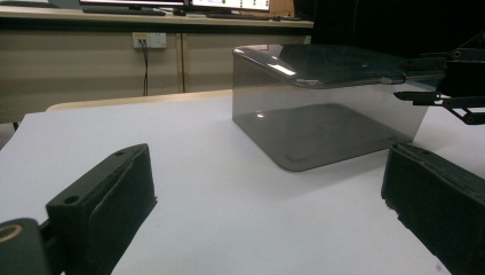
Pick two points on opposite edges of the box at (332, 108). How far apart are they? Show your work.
Physical span ≈ 25.0 cm
Opposite edges: (233, 108), (426, 108)
Span in pixels = 426 - 233 = 193 px
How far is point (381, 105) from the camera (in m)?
0.28
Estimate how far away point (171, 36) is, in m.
1.38
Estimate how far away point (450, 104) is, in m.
0.27
